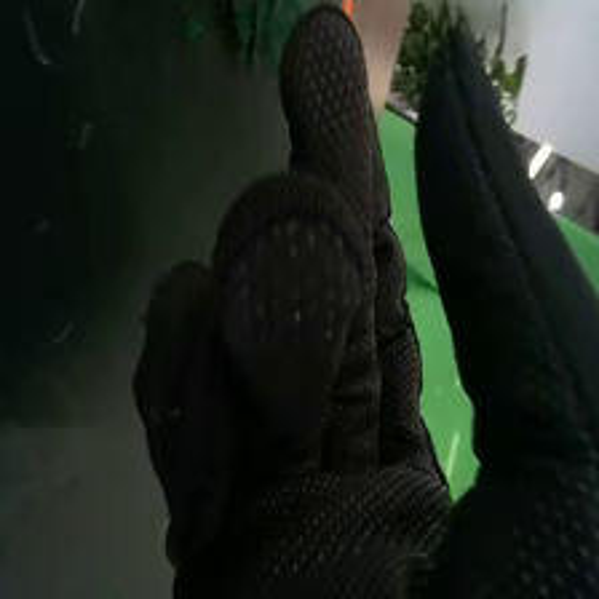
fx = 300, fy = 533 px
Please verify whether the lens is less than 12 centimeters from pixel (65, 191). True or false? True.
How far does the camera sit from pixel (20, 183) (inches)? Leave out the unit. 3
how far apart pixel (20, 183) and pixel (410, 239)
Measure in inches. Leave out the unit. 52
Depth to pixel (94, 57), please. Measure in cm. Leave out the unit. 8
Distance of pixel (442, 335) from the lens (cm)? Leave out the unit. 125
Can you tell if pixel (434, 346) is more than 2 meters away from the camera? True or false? False.
